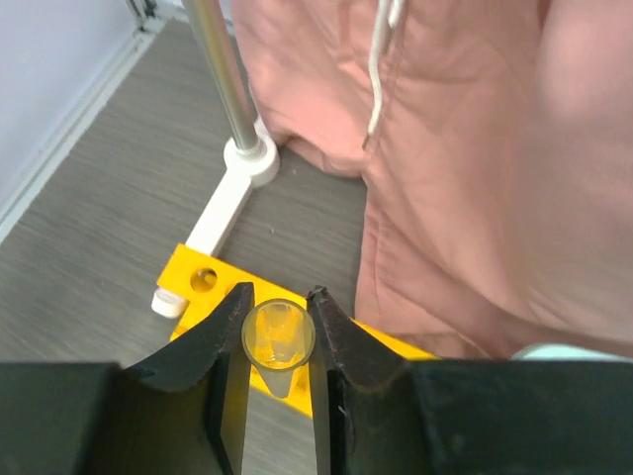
How far into the scene is pixel (512, 87), counting from the camera? About 9.1 inches.
What distance separates pixel (266, 83) from the camera? 15.4 inches or so.
Is it more than 30 inches from the camera to pixel (402, 281)? No
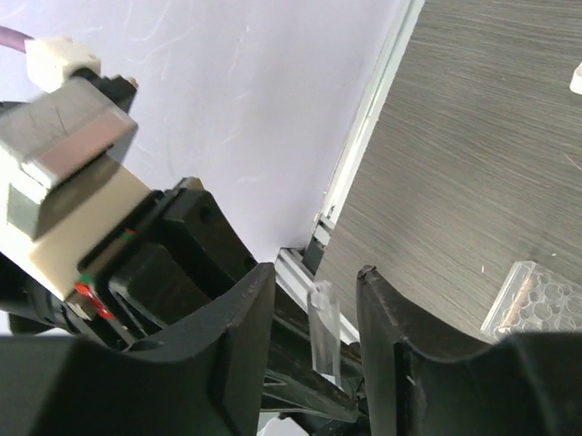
How far into the scene is pixel (376, 58), counting from the camera? About 22.0 inches.
What distance separates pixel (90, 82) from the camera? 5.3 inches or so.
Is it more than 10 inches from the camera to pixel (156, 53)? Yes
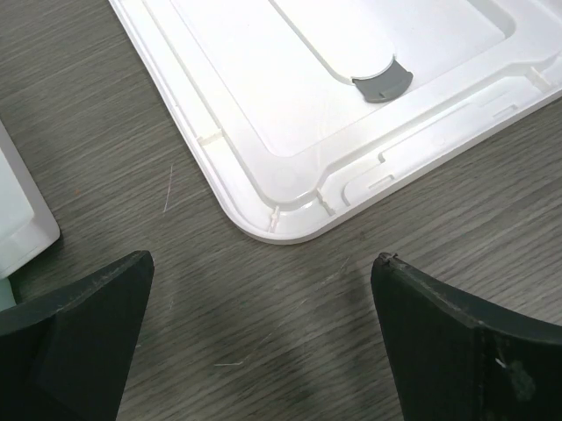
How far into the scene is pixel (32, 260), counting from the camera? About 7.6 inches.
What distance separates pixel (447, 261) from the camera? 6.9 inches or so.
Is it more than 3 inches from the camera to pixel (68, 162)? Yes
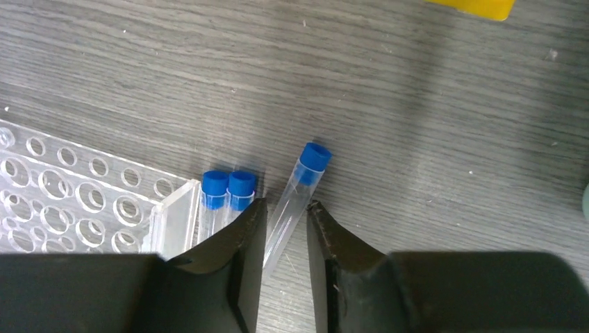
How far into the scene is pixel (288, 66), counting from the camera? About 5.2 inches.
What distance separates pixel (306, 295) from the camera? 6.7 inches or so.
Is it more than 2 inches from the camera to pixel (289, 18)? Yes
